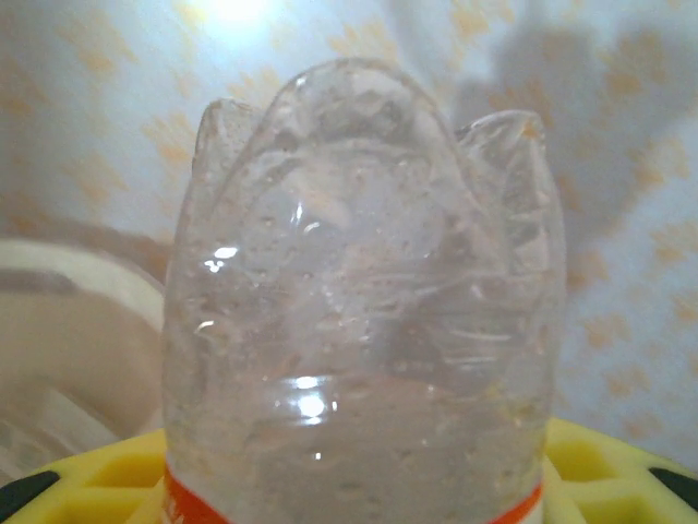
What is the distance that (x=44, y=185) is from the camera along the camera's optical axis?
1.378ft

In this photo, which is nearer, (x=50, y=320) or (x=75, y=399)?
(x=50, y=320)

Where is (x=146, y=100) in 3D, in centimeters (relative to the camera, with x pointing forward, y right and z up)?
(37.8, -17.5, 14.4)

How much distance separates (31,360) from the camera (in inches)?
16.62

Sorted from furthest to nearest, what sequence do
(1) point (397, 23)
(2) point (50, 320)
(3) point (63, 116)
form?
(2) point (50, 320)
(3) point (63, 116)
(1) point (397, 23)

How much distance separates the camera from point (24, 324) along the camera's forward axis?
0.407 metres

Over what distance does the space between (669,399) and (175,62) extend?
2.227 ft

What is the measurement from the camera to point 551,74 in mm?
358

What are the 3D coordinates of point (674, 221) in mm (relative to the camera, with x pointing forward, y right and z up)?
(420, 327, 41)

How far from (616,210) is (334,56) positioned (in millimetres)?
307

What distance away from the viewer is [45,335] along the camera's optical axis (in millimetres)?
418

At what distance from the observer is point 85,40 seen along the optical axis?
355 millimetres

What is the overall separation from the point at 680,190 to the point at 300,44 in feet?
1.235

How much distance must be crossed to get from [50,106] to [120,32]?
0.099 m

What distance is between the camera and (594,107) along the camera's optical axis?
370mm

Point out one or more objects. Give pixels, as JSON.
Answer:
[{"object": "orange label band", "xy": [192, 503]}]

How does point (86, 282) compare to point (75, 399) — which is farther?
point (75, 399)

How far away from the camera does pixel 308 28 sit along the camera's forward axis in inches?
13.61
